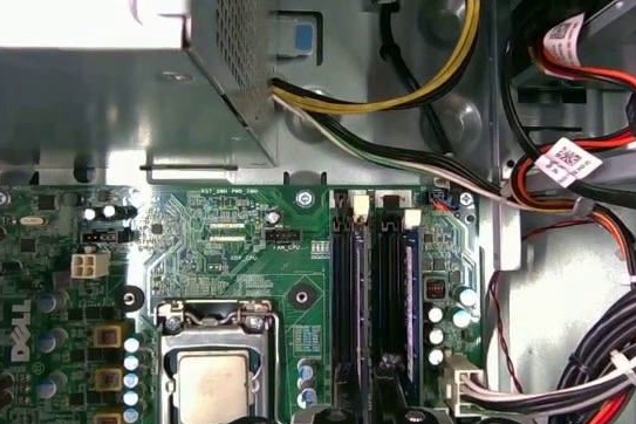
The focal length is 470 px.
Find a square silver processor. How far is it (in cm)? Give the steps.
Position in the image: (213, 378)
Edges: (175, 390), (248, 388)
Size in pixels = √((248 − 175)² + (390 − 388)²) = 73 px
Physical size ≈ 3.1 cm
Distance from the camera = focal length × physical size ÷ size in pixels = 470 × 3.1 ÷ 73 = 20.0 cm
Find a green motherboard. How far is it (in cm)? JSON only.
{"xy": [101, 287], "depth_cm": 20.2}
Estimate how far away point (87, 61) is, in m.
0.071
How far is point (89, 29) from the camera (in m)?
0.066
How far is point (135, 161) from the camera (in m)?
0.191
